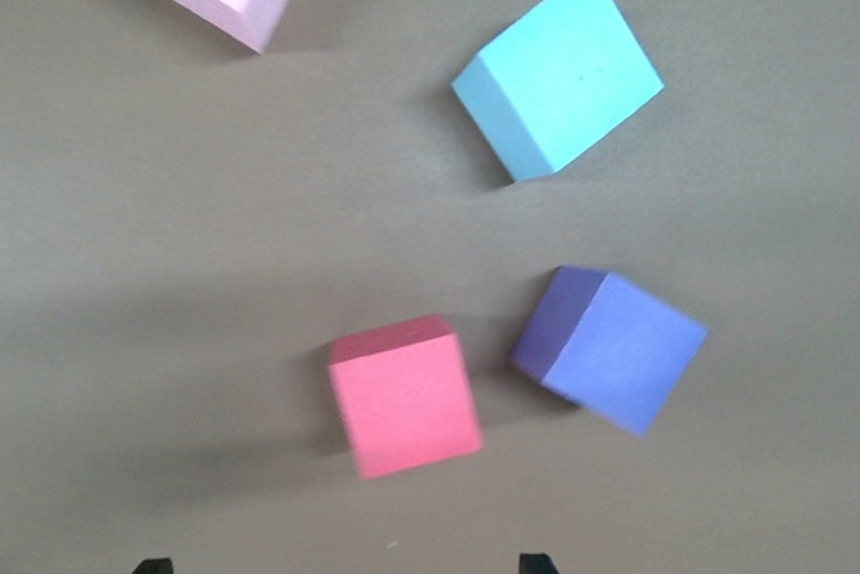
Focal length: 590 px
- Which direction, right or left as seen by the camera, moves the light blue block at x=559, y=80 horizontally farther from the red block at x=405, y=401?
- Right.
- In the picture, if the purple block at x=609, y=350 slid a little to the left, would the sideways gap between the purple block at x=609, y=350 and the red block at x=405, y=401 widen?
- No.
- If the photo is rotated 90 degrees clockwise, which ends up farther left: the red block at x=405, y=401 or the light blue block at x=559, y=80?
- The red block.
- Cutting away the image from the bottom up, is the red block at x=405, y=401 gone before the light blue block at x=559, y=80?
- Yes.
